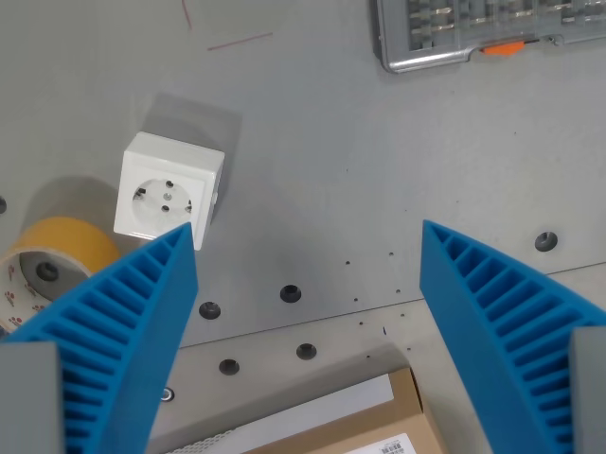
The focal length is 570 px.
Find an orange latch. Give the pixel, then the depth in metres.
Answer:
(504,48), 0.383 metres

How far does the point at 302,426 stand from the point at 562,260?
25.8cm

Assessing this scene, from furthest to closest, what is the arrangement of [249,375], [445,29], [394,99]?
[249,375] → [394,99] → [445,29]

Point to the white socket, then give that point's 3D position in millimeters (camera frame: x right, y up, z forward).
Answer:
[169,189], at (-96, 30, 402)

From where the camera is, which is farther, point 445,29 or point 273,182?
point 273,182

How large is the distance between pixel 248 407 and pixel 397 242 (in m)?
0.209

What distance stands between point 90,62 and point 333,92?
0.169 metres

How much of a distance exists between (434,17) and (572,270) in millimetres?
240

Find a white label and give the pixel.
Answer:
(383, 445)

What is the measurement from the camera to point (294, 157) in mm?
427

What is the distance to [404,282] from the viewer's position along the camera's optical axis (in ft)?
1.559

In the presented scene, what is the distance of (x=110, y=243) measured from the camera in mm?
448

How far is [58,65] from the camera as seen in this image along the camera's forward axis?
0.396 meters

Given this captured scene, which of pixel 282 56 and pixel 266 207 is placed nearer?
pixel 282 56

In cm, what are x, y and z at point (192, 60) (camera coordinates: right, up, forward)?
(-7.8, 11.9, 39.6)

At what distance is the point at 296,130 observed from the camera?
419 millimetres

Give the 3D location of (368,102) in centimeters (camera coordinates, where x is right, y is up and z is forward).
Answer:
(4.5, 9.4, 41.1)

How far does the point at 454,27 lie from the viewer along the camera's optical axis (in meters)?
0.377

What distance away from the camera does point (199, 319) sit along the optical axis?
0.485m

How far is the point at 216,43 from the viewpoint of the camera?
39.2 centimetres
